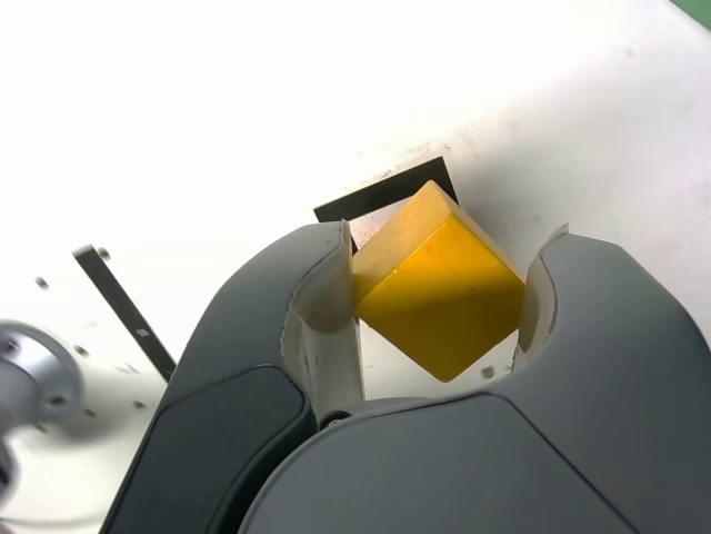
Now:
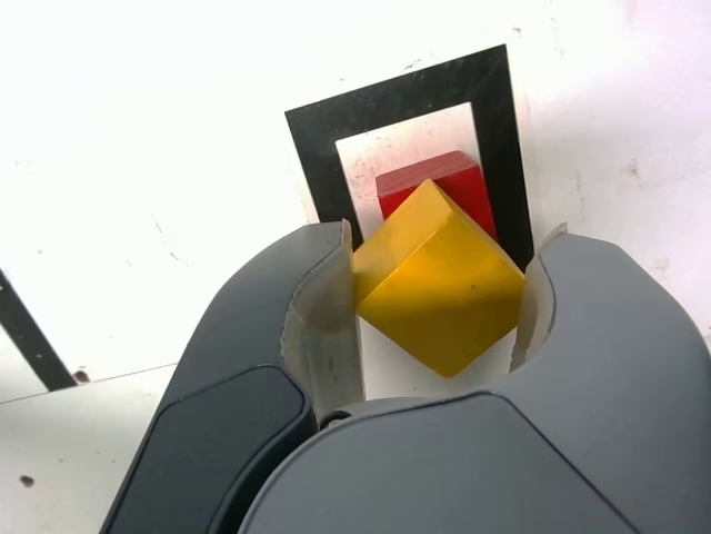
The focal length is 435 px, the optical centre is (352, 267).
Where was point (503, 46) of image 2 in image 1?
[440, 157]
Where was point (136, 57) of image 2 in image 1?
[222, 189]
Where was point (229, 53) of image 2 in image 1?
[277, 181]
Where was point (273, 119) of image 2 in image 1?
[307, 214]
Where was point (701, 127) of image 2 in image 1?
[574, 188]
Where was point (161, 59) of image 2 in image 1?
[237, 189]
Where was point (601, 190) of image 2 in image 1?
[519, 232]
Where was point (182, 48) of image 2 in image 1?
[249, 181]
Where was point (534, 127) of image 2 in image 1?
[468, 200]
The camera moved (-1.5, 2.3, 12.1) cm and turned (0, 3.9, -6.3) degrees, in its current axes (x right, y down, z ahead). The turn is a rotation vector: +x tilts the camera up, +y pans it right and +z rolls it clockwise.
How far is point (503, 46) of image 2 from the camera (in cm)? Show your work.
Same point in image 1: (440, 157)
Lens distortion: small
With the camera's turn undone = (440, 157) rotated by (0, -3.9, 6.3) degrees = (421, 167)
Disparity in y = 167 − 46 = 121 px
Pixels from centre = 167 − 267 = -100 px
Depth = (focal length × move down − pixels from centre × move ahead) / disparity = (435 × 2.3 − (-100) × 12.1) / 121 = (1000.5 − (-1210)) / 121 = 2210.5 / 121 = 18.3 cm
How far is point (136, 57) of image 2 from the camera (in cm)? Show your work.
Same point in image 1: (222, 189)
Lens distortion: small
With the camera's turn undone = (222, 189) rotated by (0, -3.9, 6.3) degrees = (199, 171)
Disparity in y = 171 − 57 = 114 px
Pixels from centre = 171 − 267 = -96 px
Depth = (focal length × move down − pixels from centre × move ahead) / disparity = (435 × 2.3 − (-96) × 12.1) / 114 = (1000.5 − (-1161.6)) / 114 = 2162.1 / 114 = 19.0 cm
